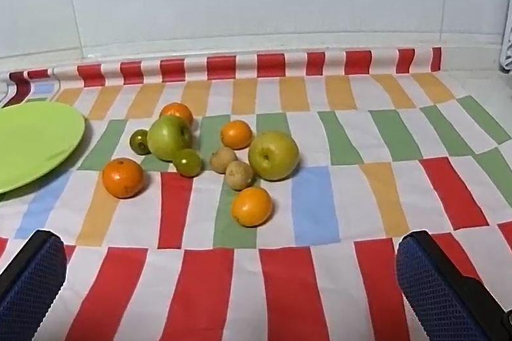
Is a gripper opening of 2.1 cm too small to fit around the green apple at pixel [274, 152]?
A) Yes
B) No

A

Which direction, right or left, would a robot push the green apple at pixel [274, 152] to get it to the green plate at pixel [13, 146]?
A) left
B) right

A

